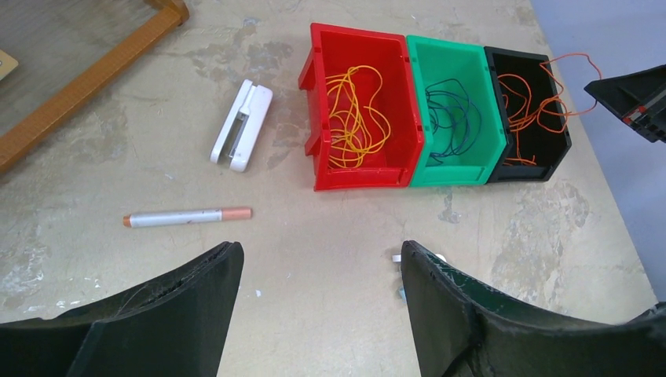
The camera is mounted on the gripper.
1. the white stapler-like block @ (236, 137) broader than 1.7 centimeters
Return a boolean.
true
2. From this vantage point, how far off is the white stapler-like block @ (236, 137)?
37.2 centimeters
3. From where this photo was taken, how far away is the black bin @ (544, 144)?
49.4 centimeters
